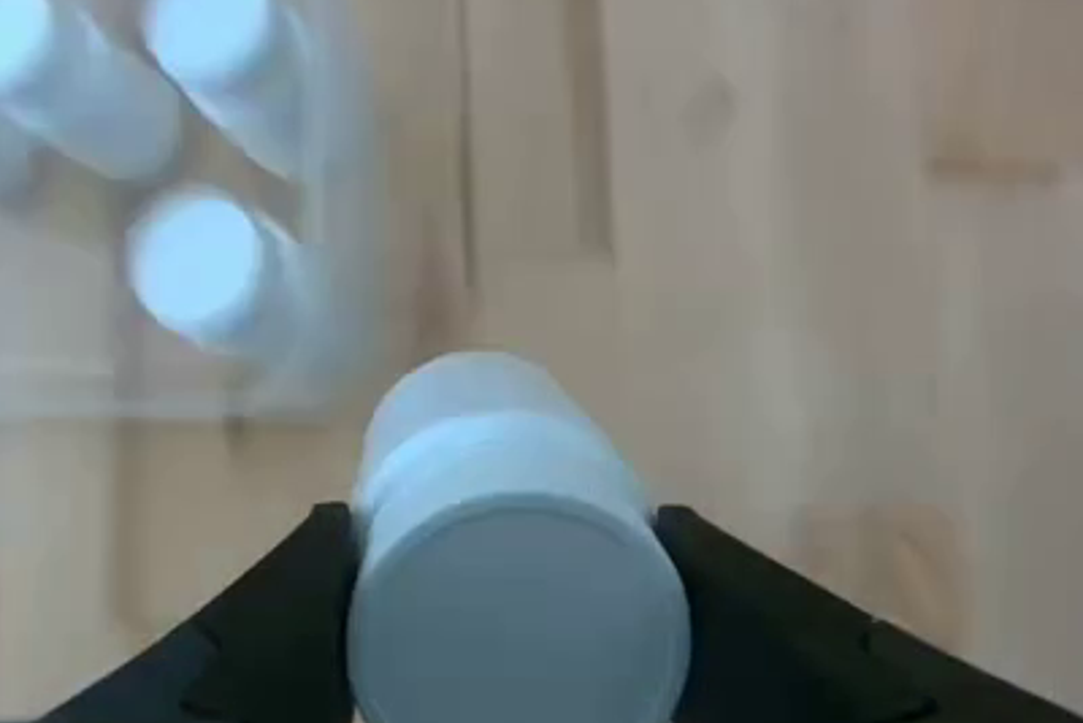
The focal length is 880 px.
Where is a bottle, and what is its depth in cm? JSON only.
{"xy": [28, 50], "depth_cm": 24.1}
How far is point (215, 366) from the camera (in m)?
0.300
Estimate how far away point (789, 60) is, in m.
0.267
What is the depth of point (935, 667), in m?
0.066
